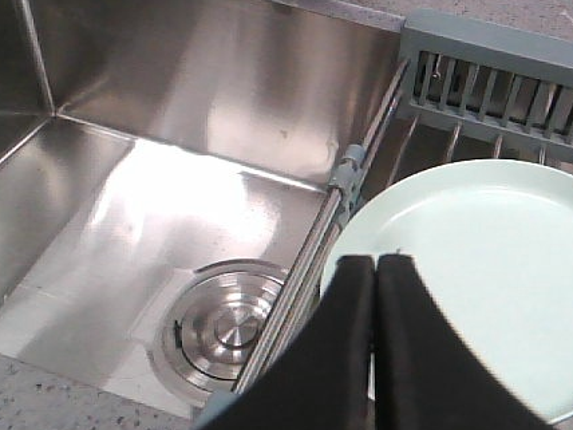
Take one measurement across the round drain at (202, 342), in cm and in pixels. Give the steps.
Actual size ~ 12.2 cm
Edge pixels: (178, 392), (244, 260)
Size in pixels = sqrt((244 - 178)**2 + (392 - 260)**2) = 148 px
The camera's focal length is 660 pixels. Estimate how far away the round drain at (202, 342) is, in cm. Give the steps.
Depth = focal length * actual size / size in pixels = 660 * 12.2 / 148 = 54.4 cm
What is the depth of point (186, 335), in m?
0.525
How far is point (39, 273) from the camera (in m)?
0.553
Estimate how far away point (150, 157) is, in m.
0.662
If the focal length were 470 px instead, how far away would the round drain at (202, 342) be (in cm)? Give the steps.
Depth = focal length * actual size / size in pixels = 470 * 12.2 / 148 = 38.7 cm
